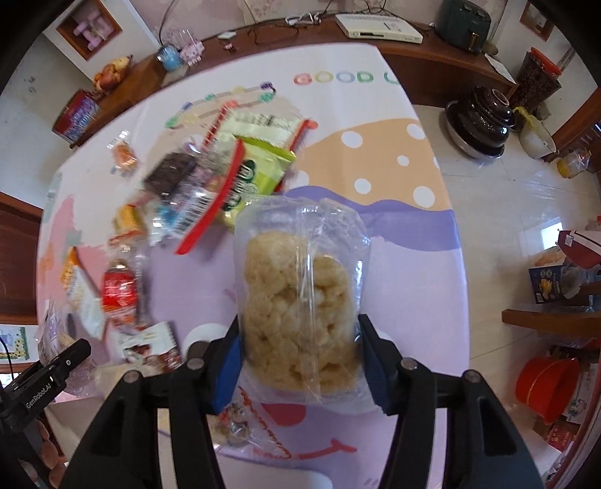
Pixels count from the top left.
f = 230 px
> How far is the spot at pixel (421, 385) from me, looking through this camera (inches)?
Approximately 2.4in.
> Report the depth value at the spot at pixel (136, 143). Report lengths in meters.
I'd estimate 0.198m.
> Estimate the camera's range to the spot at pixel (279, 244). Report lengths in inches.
4.0in, roughly.
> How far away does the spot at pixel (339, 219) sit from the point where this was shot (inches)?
Somewhere near 4.4in.
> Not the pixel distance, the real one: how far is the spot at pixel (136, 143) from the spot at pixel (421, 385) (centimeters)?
About 32.9cm.
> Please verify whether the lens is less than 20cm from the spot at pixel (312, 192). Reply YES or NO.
YES
